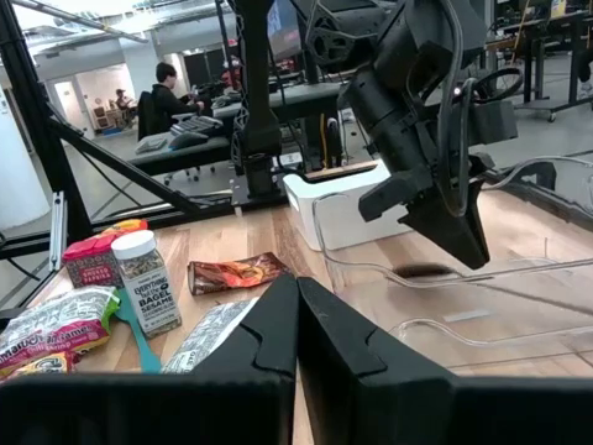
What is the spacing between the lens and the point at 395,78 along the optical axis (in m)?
0.352

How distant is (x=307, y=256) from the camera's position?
0.546 m

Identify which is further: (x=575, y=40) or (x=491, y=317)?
(x=575, y=40)

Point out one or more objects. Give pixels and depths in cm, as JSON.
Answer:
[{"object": "seasoning bottle", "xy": [145, 292], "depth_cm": 40.9}]

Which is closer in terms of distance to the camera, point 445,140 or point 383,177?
point 445,140

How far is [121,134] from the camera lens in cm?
422.1

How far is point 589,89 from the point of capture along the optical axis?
421.8cm

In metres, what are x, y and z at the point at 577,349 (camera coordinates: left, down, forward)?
(-0.217, 0.098, 0.328)

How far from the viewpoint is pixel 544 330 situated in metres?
0.352

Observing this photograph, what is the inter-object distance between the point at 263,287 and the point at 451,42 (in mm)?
320

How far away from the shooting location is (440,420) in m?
0.038

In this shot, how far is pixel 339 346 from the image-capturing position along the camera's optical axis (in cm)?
6.6

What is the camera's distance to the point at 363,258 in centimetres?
51.6

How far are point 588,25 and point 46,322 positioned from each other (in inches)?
184.40

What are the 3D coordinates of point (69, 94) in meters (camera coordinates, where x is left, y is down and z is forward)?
(2.480, -1.403, 4.161)

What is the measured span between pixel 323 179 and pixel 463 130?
0.467m

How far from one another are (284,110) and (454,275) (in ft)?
2.934

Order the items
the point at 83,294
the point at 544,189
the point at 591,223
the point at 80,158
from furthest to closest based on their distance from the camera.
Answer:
the point at 80,158, the point at 544,189, the point at 591,223, the point at 83,294
